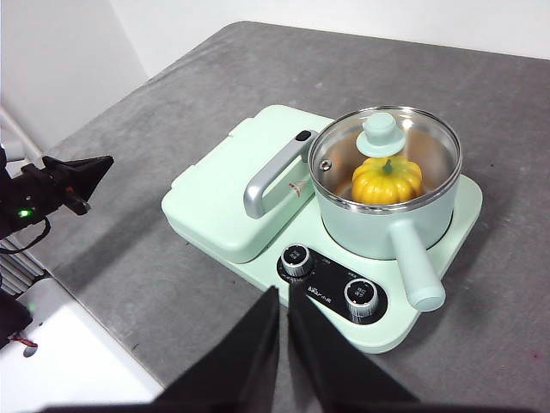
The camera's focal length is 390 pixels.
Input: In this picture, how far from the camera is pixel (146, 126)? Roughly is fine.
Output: Around 0.83 meters.
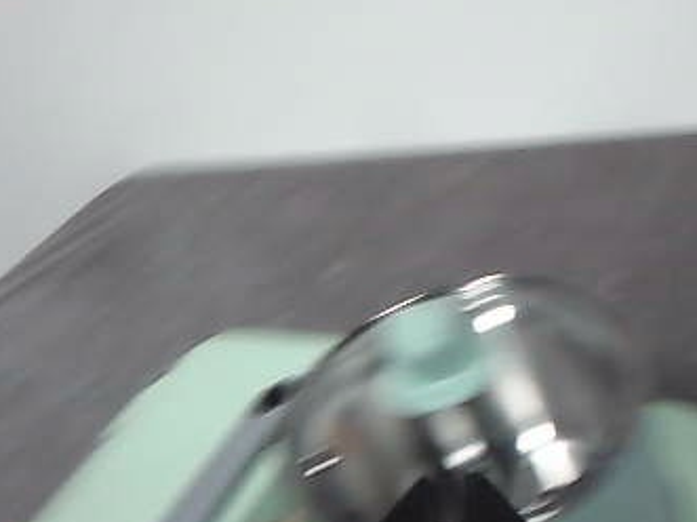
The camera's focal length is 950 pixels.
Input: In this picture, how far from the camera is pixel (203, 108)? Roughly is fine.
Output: Around 1.07 meters.
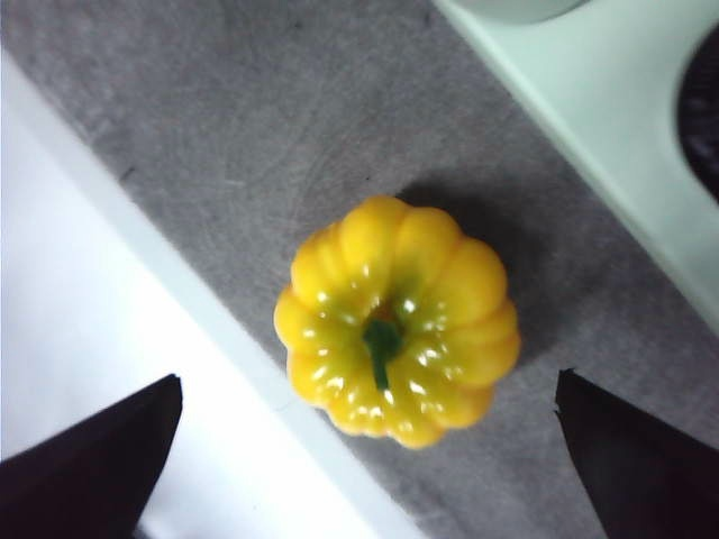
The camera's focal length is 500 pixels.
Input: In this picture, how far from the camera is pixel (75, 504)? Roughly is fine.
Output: Around 0.09 meters.
